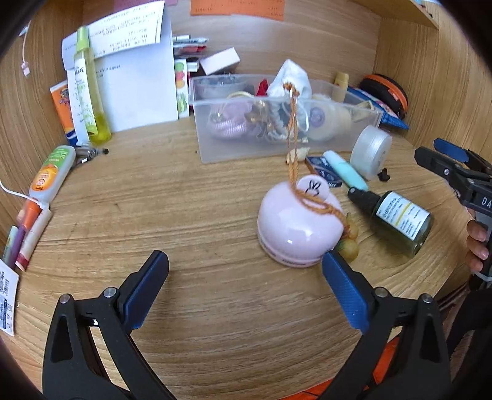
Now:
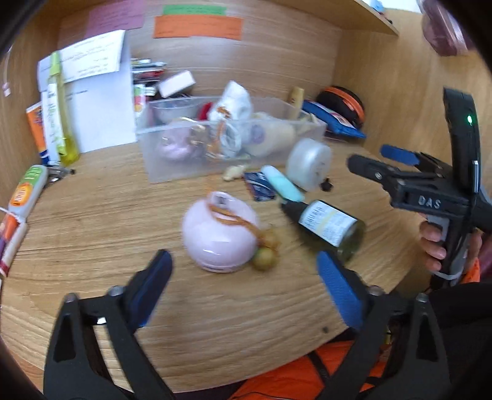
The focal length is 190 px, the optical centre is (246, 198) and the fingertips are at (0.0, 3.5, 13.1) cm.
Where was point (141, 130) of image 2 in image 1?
[196, 102]
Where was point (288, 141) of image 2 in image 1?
[346, 126]
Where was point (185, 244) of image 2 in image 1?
[263, 234]
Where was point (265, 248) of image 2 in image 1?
[348, 239]
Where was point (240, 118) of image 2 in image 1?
[301, 97]
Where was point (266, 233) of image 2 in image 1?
[349, 223]
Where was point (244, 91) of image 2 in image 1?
[302, 70]
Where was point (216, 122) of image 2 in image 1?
[277, 100]
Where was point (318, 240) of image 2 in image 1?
[392, 232]
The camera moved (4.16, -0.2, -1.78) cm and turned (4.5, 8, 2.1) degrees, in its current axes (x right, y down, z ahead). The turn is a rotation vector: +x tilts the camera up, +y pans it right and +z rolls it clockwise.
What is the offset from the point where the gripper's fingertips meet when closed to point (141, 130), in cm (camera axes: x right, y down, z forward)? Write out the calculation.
Match in image 1: (196, 102)
Lens distortion: too large to triangulate
Depth by eye ≈ 16.8 cm
Right of the camera ≈ -11.0 cm
Down from the camera ≈ -7.1 cm
Offset = (right, down, depth) − fingertips = (-11.0, -7.1, 16.8) − (0.0, 3.5, 13.1) = (-11.0, -10.6, 3.7) cm
Between the fingers? no
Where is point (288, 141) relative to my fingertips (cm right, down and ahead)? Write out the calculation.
Match in image 1: (346, 126)
Lens distortion: too large to triangulate
Depth by eye ≈ 25.4 cm
Right of the camera ≈ 6.0 cm
Down from the camera ≈ -8.1 cm
Offset = (right, down, depth) − fingertips = (6.0, -8.1, 25.4) − (0.0, 3.5, 13.1) = (6.0, -11.6, 12.3) cm
Between the fingers? no
